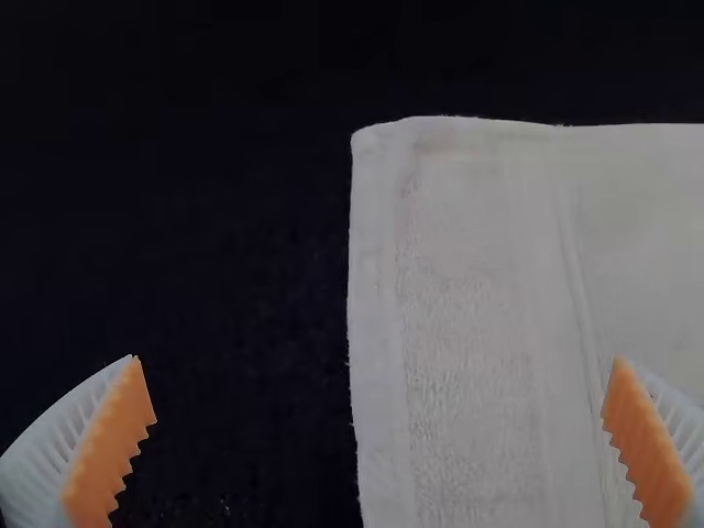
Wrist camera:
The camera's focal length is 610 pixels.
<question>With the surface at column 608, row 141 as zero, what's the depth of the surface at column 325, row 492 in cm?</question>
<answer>roughly -5.1 cm</answer>
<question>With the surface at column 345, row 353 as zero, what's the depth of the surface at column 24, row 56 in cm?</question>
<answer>roughly 6.5 cm</answer>
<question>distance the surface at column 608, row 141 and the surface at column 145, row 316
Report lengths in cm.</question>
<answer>roughly 20.5 cm</answer>
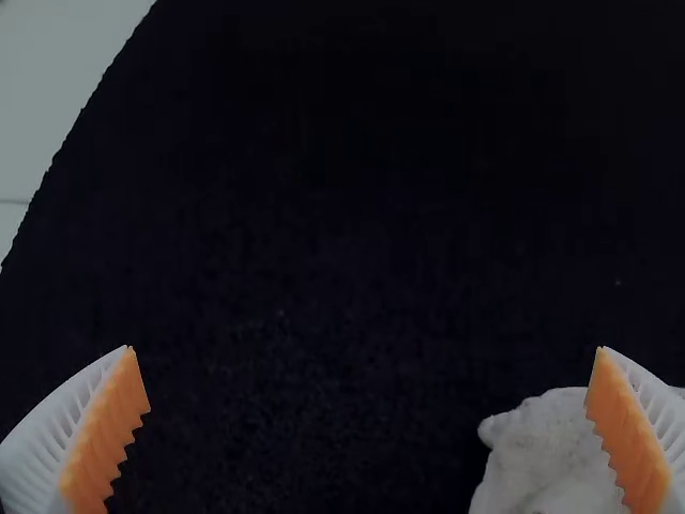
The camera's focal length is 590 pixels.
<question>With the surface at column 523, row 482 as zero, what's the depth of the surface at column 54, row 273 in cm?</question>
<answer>roughly 5.4 cm</answer>
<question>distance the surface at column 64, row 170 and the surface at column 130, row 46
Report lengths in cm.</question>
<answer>roughly 12.2 cm</answer>
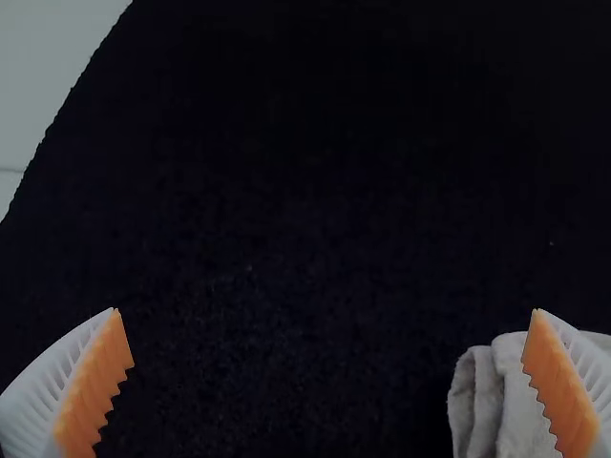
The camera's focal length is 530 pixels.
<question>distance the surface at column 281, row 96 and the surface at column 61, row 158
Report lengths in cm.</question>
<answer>roughly 14.7 cm</answer>
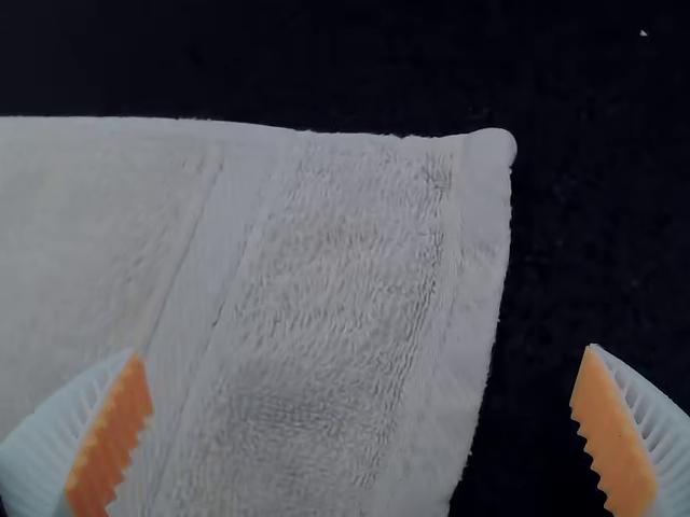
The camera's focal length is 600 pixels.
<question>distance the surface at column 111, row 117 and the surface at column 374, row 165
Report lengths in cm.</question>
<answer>roughly 10.0 cm</answer>
